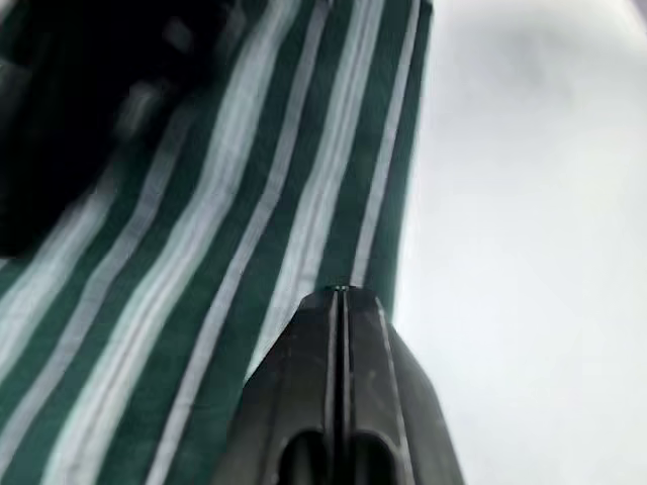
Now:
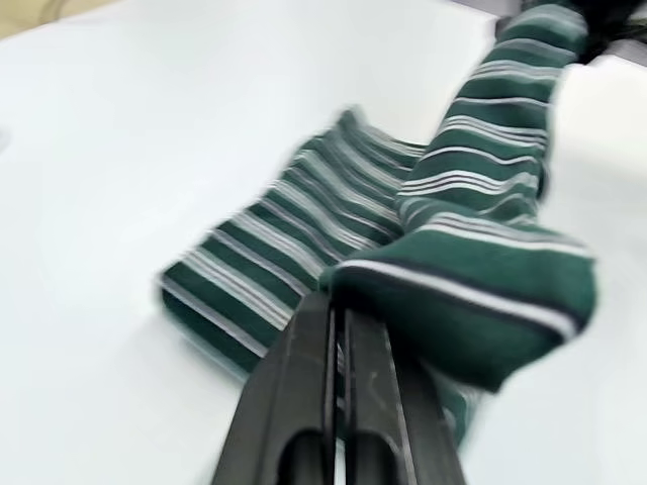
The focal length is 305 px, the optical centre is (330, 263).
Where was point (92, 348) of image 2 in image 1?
out of view
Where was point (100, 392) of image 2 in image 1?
out of view
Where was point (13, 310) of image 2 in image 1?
out of view
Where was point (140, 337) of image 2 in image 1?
out of view
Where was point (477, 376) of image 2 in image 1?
on the gripper
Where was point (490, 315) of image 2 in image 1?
moved
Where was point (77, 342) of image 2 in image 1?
out of view
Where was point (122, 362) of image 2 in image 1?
out of view
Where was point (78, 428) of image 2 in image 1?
out of view
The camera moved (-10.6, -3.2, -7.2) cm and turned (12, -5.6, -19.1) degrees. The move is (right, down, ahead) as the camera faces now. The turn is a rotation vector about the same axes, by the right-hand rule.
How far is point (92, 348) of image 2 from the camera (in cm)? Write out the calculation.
Same point in image 1: out of view, so can't triangulate
Depth by eye ≈ 15.1 cm
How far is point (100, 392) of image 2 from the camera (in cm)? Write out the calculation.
Same point in image 1: out of view, so can't triangulate
Depth by eye ≈ 14.1 cm
